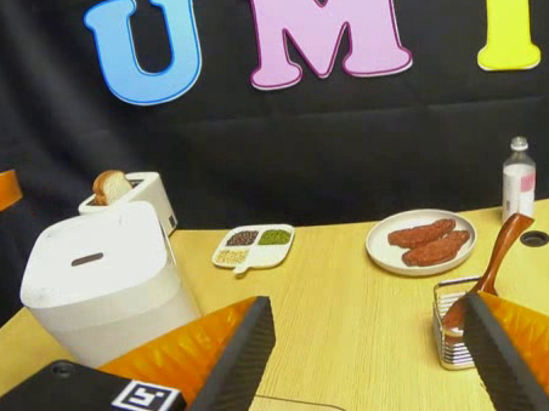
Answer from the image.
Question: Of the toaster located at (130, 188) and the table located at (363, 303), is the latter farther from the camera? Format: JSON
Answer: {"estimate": false}

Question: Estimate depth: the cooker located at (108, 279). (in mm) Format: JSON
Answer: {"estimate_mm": 454}

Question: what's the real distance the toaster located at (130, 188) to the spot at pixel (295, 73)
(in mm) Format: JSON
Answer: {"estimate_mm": 474}

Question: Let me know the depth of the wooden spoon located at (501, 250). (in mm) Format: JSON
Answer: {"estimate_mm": 386}

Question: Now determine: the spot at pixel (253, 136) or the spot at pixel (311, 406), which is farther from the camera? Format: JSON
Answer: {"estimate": "spot at pixel (253, 136)"}

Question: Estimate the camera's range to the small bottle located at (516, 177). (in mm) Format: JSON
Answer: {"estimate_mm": 565}

